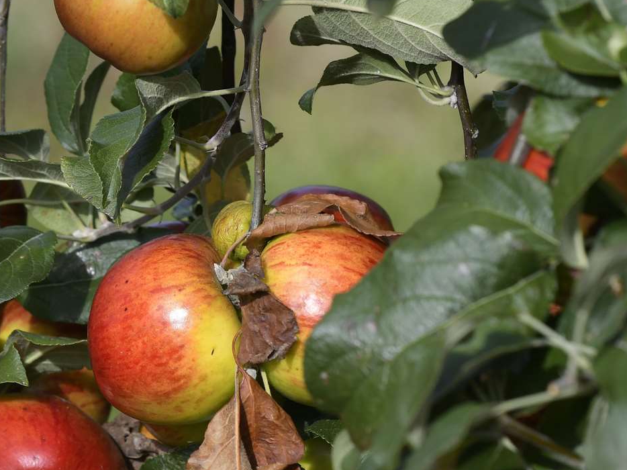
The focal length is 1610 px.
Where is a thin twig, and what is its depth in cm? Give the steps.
Position in the image: (463, 110)
Opposite edges: (452, 60), (472, 158)
Span in pixels = √((472 - 452)² + (158 - 60)²) = 100 px
Actual span ≈ 3.4 cm
Depth = focal length · actual span / span in pixels = 1610 · 3.4 / 100 = 54.7 cm
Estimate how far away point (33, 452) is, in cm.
54.6
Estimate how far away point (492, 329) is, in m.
0.403
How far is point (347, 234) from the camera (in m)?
0.510
